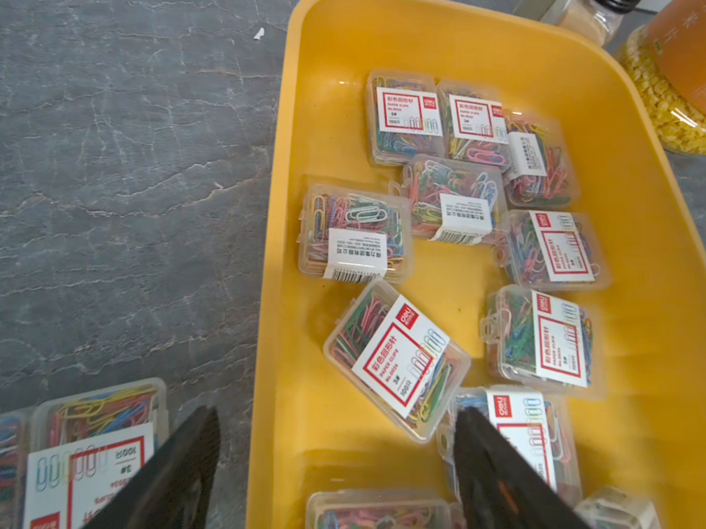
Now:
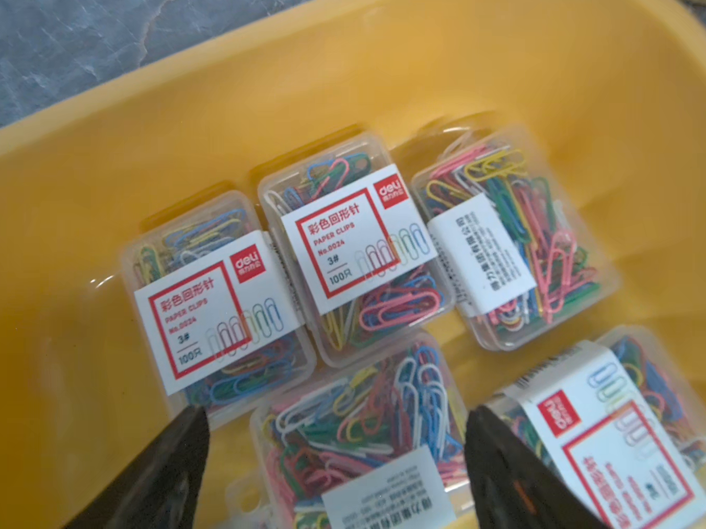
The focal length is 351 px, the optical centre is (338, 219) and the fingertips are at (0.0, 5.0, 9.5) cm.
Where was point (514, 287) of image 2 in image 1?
[537, 172]
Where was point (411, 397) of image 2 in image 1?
[481, 187]
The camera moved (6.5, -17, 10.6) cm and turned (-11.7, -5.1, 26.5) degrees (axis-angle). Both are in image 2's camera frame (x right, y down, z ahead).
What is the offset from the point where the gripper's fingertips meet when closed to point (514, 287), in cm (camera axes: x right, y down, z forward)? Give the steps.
Same point in image 1: (537, 172)
Lens distortion: small
Corrected for the turn = (537, 172) rotated by (11.7, 5.1, -26.5) degrees = (532, -12)
Shift in y = -12 - 287 = -299 px
Pixels from centre = -12 - 219 = -231 px
Depth = (focal length * move down - pixels from centre * move ahead) / shift = (351 * (-17) - (-231) * 10.6) / (-299) = (-5967 - (-2448.6)) / (-299) = -3518.4 / (-299) = 11.8 cm
Right of the camera ~ 5.9 cm
Down from the camera ~ 2.1 cm
Offset = (right, down, depth) - fingertips = (5.9, 2.1, 11.8) - (0.0, 5.0, 9.5) = (5.9, -2.9, 2.3) cm
Would the fingertips close on that exact spot? no
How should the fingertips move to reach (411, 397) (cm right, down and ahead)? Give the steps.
Same point in image 1: (481, 187)
Lens distortion: small
Corrected for the turn = (481, 187) rotated by (11.7, 5.1, -26.5) degrees = (478, 36)
Shift in y = 36 - 397 = -361 px
Pixels from centre = 36 - 219 = -183 px
Depth = (focal length * move down - pixels from centre * move ahead) / shift = (351 * (-17) - (-183) * 10.6) / (-361) = (-5967 - (-1939.8)) / (-361) = -4027.2 / (-361) = 11.2 cm
Right of the camera ~ 2.3 cm
Down from the camera ~ 5.3 cm
Offset = (right, down, depth) - fingertips = (2.3, 5.3, 11.2) - (0.0, 5.0, 9.5) = (2.3, 0.3, 1.7) cm
Would the fingertips close on that exact spot? maybe
